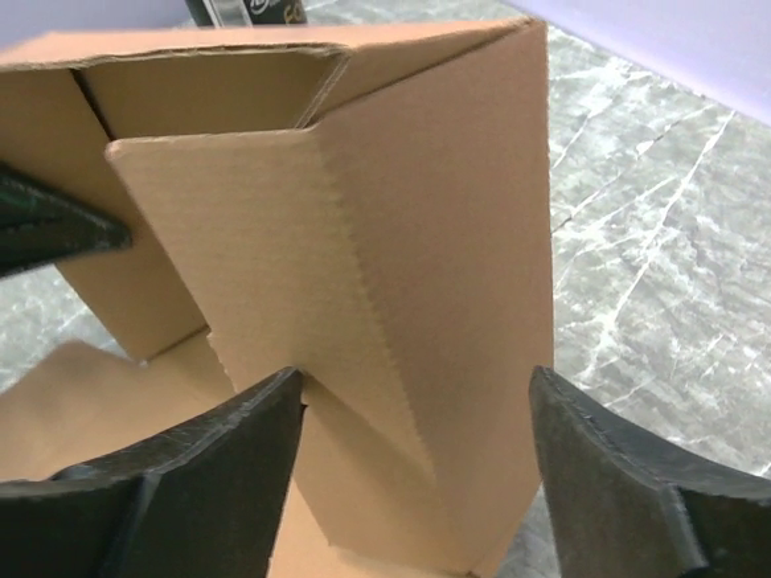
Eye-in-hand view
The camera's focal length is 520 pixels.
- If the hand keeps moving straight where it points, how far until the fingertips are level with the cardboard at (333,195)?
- Around 6 mm forward.
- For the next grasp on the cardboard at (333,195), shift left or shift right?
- That's left.
